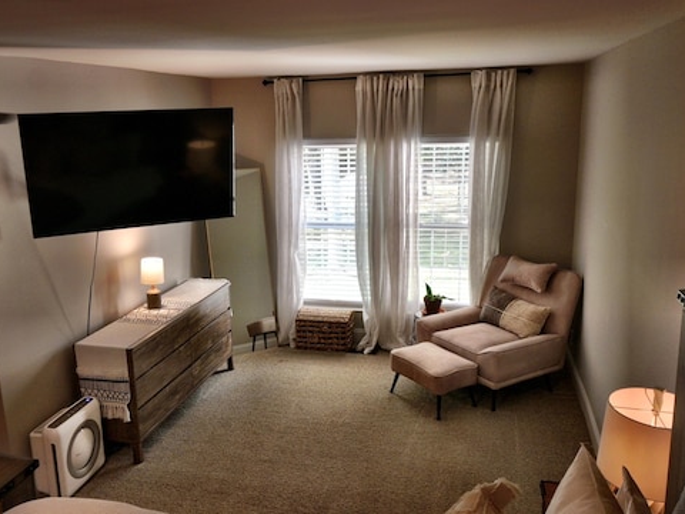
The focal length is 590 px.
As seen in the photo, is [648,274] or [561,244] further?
[561,244]

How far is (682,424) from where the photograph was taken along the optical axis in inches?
59.5

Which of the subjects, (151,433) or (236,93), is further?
(236,93)

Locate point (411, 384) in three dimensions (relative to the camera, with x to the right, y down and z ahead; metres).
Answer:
(0.53, 0.99, 4.59)

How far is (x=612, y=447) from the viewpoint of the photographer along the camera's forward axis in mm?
2023

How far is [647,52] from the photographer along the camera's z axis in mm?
2883

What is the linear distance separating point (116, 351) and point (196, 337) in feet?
2.72

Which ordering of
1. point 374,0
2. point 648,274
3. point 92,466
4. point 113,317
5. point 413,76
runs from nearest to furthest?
point 374,0 → point 648,274 → point 92,466 → point 113,317 → point 413,76

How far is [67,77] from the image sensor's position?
3.46 m

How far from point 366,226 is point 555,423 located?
2186mm

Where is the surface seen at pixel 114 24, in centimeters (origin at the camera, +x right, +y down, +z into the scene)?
(-83, -85, 211)

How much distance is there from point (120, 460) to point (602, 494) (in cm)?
283

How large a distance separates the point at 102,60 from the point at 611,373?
345 centimetres

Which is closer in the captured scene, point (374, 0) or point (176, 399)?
point (374, 0)

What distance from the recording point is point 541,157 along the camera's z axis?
4.88 meters

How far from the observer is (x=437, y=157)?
5.06 m

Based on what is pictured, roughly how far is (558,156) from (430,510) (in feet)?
10.0

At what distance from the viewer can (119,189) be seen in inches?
134

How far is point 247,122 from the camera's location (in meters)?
5.27

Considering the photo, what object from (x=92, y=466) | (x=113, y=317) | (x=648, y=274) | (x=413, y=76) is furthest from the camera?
(x=413, y=76)

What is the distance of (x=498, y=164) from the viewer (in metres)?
4.83

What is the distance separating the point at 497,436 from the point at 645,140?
2.00 m

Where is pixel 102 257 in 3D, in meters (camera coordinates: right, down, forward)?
(-1.59, 0.00, 3.82)
